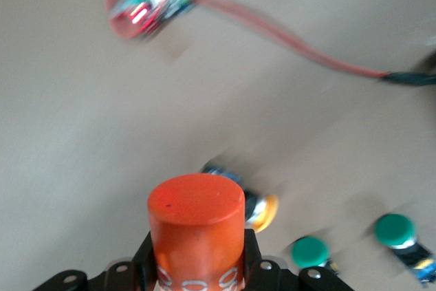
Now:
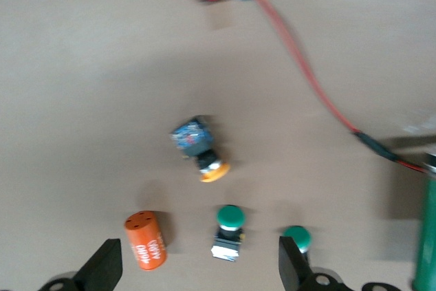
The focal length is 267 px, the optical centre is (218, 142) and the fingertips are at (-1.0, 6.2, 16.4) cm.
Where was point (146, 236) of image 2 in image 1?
out of view
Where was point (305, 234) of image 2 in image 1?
[401, 219]
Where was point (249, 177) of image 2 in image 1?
[300, 195]
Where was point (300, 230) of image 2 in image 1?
[391, 218]
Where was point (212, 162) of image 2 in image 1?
[255, 204]
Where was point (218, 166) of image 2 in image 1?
[264, 204]
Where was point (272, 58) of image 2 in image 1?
[255, 52]
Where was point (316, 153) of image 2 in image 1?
[358, 123]
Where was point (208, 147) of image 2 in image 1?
[242, 188]
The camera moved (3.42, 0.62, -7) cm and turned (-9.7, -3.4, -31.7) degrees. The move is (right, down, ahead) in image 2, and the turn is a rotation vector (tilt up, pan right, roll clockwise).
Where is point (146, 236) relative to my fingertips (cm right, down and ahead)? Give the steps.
Same point in image 1: out of view, so can't triangulate
Depth ≈ 38.8 cm
Right of the camera = (x − centre x) × depth ÷ focal length = (146 − 218) × 38.8 ÷ 267 = -10.5 cm
Down from the camera = (y − centre y) × depth ÷ focal length = (236 − 142) × 38.8 ÷ 267 = 13.7 cm
Offset = (right, down, depth) − fingertips = (-10.5, 13.7, 38.8) − (-1.0, 6.2, 16.4) = (-9.5, 7.5, 22.4) cm
Between the fingers? no
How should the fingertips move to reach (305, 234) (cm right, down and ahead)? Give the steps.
Same point in image 1: (401, 219)
Lens distortion: small
With the camera's turn undone = (401, 219) rotated by (9.7, 3.4, 31.7) degrees = (357, 261)
Shift in x = 357 − 305 = 52 px
Pixels from centre = 357 − 218 = 139 px
Depth = (focal length × move right − pixels from centre × move ahead) ÷ shift = (267 × 3.42 − 139 × (-7)) ÷ 52 = (913.14 − (-973)) ÷ 52 = 1886.14 ÷ 52 = 36.3 cm
Right of the camera = (x − centre x) × depth ÷ focal length = (305 − 218) × 36.3 ÷ 267 = 11.8 cm
Down from the camera = (y − centre y) × depth ÷ focal length = (234 − 142) × 36.3 ÷ 267 = 12.5 cm
Offset = (right, down, depth) − fingertips = (11.8, 12.5, 36.3) − (-1.0, 6.2, 16.4) = (12.8, 6.3, 19.9) cm
Between the fingers? no
